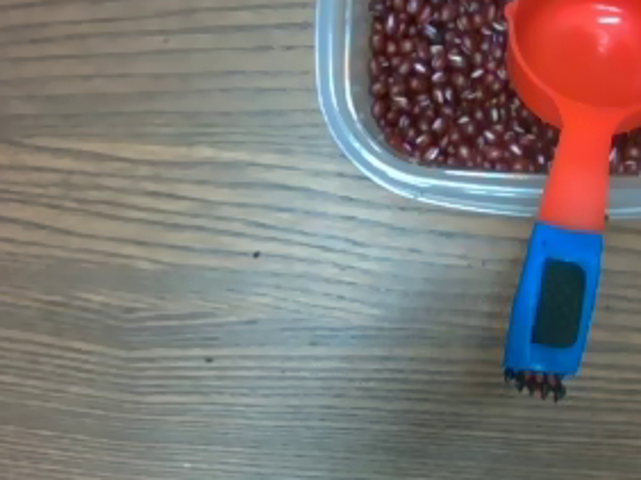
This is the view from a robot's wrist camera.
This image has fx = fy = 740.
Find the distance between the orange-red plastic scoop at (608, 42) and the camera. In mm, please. 270 mm
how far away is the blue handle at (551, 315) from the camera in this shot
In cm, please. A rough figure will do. 22 cm
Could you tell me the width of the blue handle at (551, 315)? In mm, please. 24 mm
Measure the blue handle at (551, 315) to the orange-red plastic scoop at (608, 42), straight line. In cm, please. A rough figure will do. 11 cm
